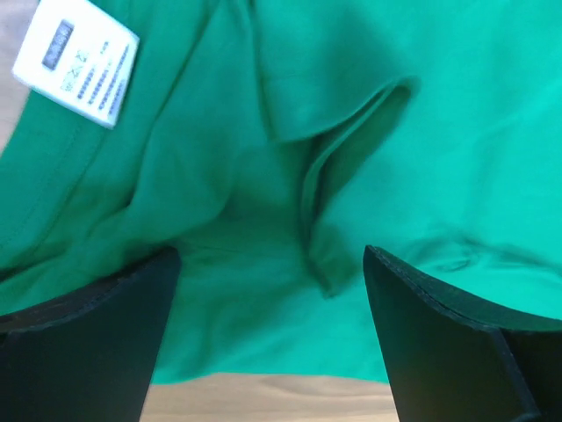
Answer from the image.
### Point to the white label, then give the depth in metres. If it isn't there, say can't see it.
column 77, row 61, 0.107 metres

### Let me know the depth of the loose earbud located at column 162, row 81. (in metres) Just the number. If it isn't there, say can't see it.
can't see it

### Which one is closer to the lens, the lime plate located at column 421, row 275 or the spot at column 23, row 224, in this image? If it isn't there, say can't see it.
can't see it

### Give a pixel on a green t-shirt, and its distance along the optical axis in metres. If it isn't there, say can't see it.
column 421, row 132, 0.169 metres

